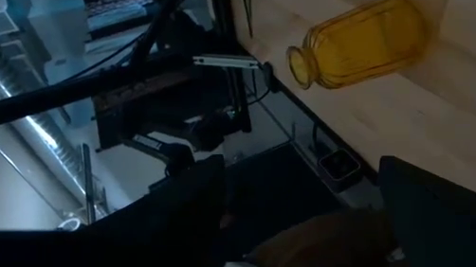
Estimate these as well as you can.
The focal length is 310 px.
**Move the jaws to point at the yellow vase: how far each way, in cm? Format: JSON Positive means right and up.**
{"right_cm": 5.8, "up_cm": 2.2}

**How far forward until the jaws are level with the yellow vase, in cm? Format: JSON**
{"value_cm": 14.8}

